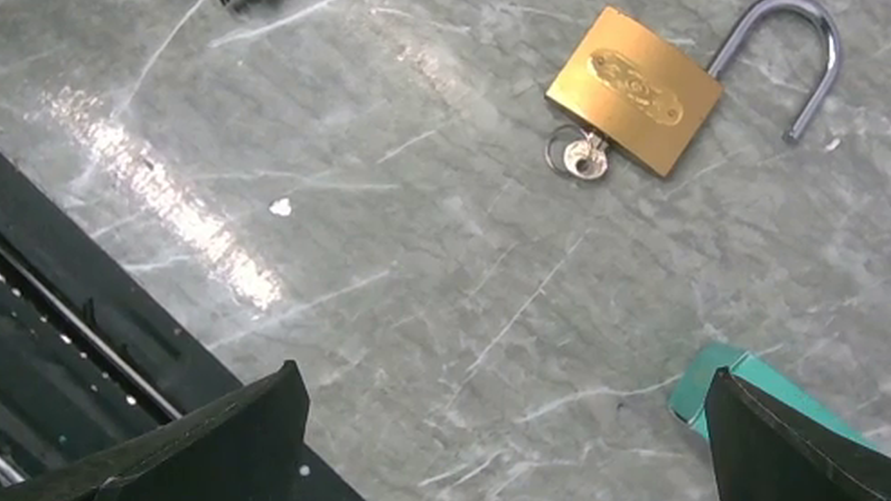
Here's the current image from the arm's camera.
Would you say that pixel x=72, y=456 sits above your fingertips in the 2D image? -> No.
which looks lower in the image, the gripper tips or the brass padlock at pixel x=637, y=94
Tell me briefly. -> The gripper tips are lower in the image.
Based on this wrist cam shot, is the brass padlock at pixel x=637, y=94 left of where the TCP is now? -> no
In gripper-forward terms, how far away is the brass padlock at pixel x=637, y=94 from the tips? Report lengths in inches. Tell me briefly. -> 7.7 inches along the approach axis.
